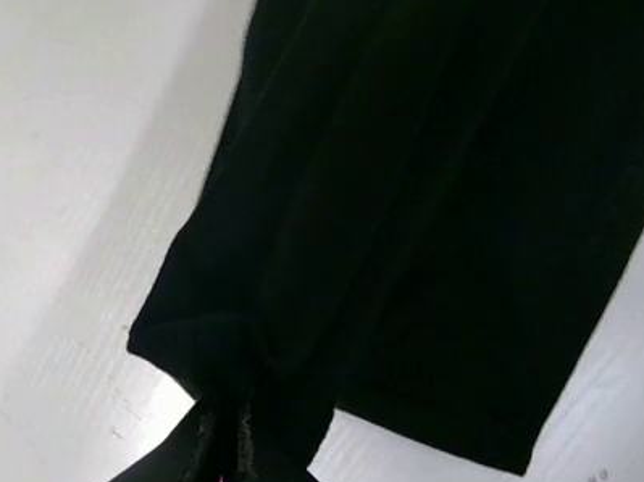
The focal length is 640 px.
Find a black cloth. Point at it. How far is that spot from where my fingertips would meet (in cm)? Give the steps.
Where the fingertips would meet: at (229, 399), depth ≈ 14.9 cm
Black cloth: at (465, 112), depth ≈ 23.4 cm
Ahead = object depth - fingertip depth = 23.4 - 14.9 = 8.5 cm
Right of the fingertips ≈ 8.4 cm
Down from the fingertips ≈ -9.7 cm
Straight-line distance = √(ahead² + right² + down²) = √(8.5² + 8.4² + (-9.7)²) = 15.4 cm
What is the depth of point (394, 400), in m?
0.26
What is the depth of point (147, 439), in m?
0.29
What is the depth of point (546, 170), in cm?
24.0
